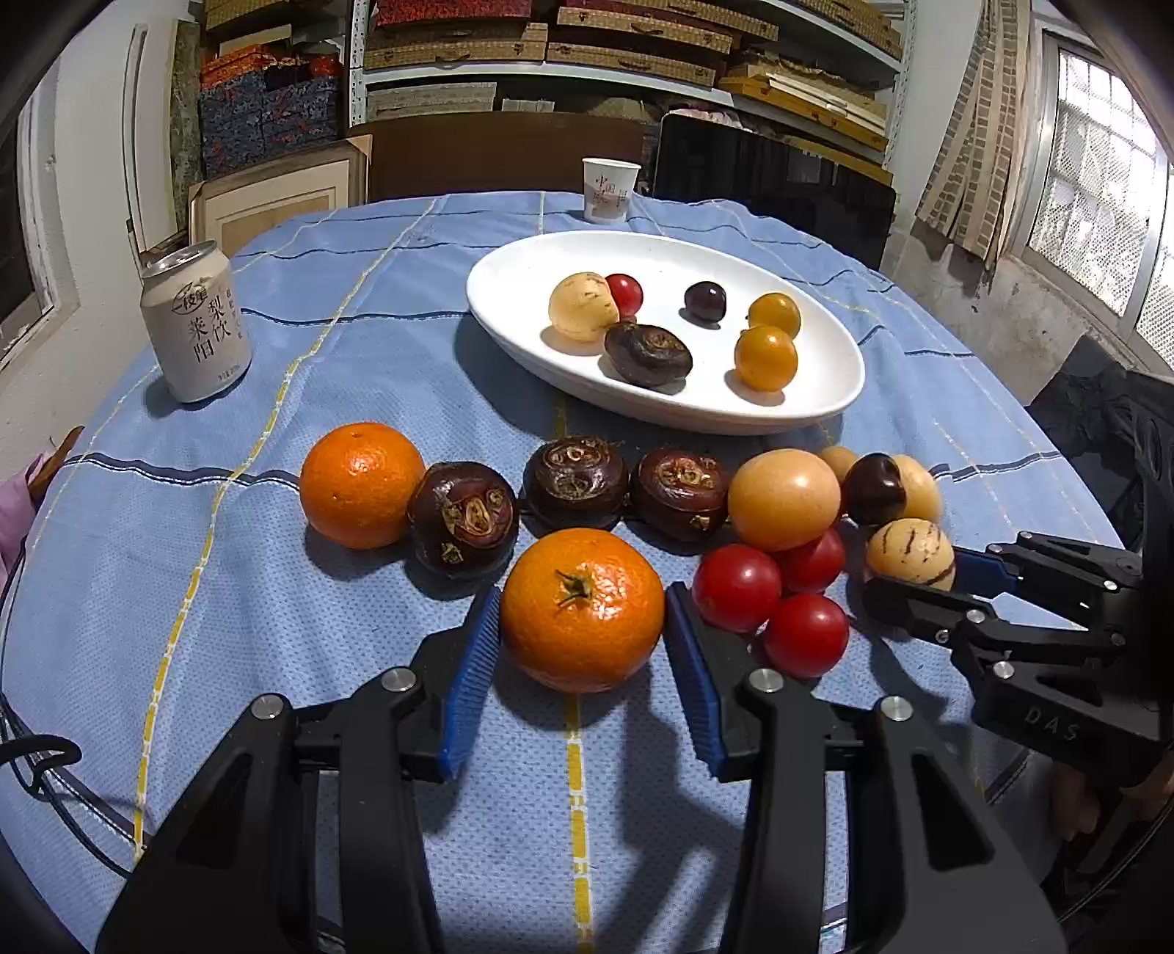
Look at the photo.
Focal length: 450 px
Input: Determine whether the orange is wider than 20 millimeters. Return JSON.
Output: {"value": true}
Input: So how far is the orange at pixel x=582, y=610 from the paper cup at pixel x=610, y=189, in millimetres? Return JSON.
Output: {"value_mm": 529}
Input: What's the range from the camera to the orange, in millimetres? Return JSON.
Output: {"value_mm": 104}
